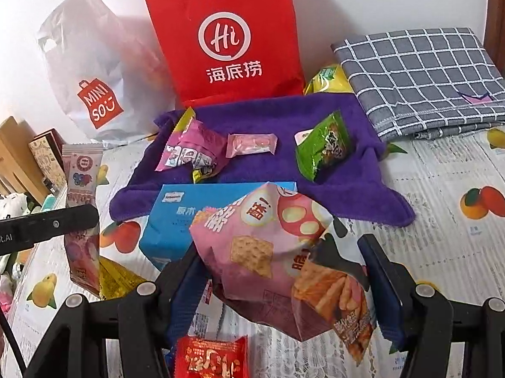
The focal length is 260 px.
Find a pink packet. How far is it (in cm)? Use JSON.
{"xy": [191, 149], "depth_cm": 32.2}
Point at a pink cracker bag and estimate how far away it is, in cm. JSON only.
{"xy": [268, 247], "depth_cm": 8.4}
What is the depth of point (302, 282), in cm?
7.9
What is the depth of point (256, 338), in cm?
20.2
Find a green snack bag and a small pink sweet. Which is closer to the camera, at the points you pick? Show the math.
Green snack bag: pixel (326, 144), depth ~ 31.0 cm
Small pink sweet: pixel (252, 144), depth ~ 37.4 cm
Compare the depths: 31.0 < 37.4
Answer: green snack bag
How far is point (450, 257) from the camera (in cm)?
22.7
